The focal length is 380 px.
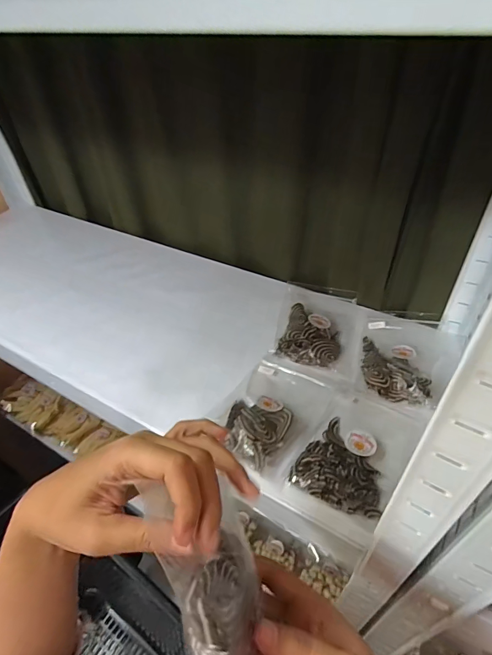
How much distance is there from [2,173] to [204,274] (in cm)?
55.9

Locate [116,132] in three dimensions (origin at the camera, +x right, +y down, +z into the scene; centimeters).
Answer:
(-20.9, -31.5, 60.8)

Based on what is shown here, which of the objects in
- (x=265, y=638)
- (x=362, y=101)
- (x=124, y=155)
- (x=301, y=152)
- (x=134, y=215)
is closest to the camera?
(x=265, y=638)

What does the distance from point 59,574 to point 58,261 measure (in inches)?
23.98

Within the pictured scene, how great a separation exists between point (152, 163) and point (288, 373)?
404mm

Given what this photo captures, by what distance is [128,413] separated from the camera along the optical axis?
41.0cm

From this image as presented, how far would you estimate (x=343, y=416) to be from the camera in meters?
0.410

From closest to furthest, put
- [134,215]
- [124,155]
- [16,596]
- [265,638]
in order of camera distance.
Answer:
[265,638] < [16,596] < [124,155] < [134,215]

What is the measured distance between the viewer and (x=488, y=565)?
23.4 cm

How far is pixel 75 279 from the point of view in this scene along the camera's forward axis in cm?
67.0

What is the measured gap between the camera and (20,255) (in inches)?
29.34

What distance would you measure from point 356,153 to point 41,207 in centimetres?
70.6

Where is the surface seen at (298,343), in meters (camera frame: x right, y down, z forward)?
(0.064, 0.020, 0.463)

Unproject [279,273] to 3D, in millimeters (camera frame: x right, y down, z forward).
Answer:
(52, -83, 583)

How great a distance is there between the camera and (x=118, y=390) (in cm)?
44.5

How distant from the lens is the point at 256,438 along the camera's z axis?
0.364 m

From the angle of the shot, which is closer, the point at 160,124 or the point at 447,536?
the point at 447,536

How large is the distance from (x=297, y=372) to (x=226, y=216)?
27.2cm

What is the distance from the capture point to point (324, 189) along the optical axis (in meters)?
0.465

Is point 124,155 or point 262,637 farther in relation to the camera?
point 124,155

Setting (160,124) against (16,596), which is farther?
(160,124)

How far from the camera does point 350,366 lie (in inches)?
17.82

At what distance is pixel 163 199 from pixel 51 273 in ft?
0.830
